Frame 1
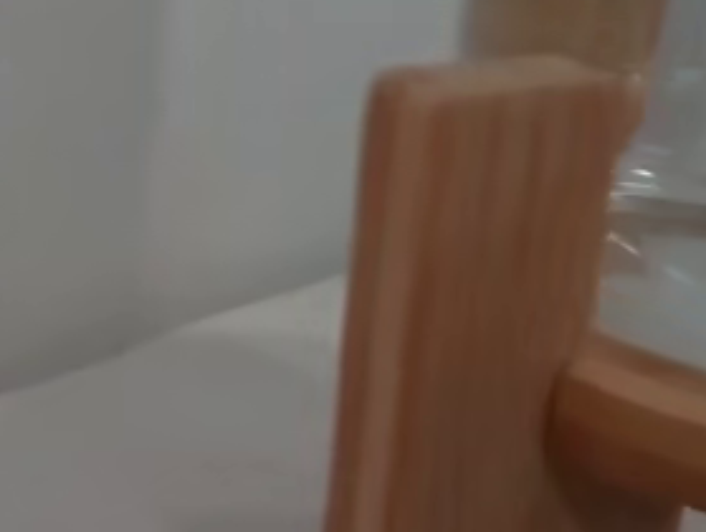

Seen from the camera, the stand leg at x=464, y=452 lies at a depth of 21.2 cm.
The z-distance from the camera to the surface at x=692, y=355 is 22.7 cm.
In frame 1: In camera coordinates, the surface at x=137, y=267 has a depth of 46.9 cm.
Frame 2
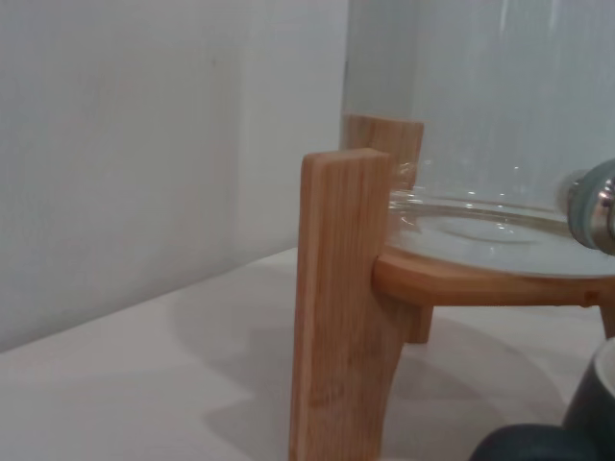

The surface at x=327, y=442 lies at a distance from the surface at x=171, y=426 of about 8.8 cm.
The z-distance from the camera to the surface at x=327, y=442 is 25.1 cm.
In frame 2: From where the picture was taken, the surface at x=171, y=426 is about 29.5 cm away.
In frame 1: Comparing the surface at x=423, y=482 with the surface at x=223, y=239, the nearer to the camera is the surface at x=423, y=482.
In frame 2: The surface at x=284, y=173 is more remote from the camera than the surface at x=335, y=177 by 30.2 cm.
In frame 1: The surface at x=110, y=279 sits 46.2 cm from the camera.
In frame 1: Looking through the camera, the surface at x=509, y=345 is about 21.1 cm away.
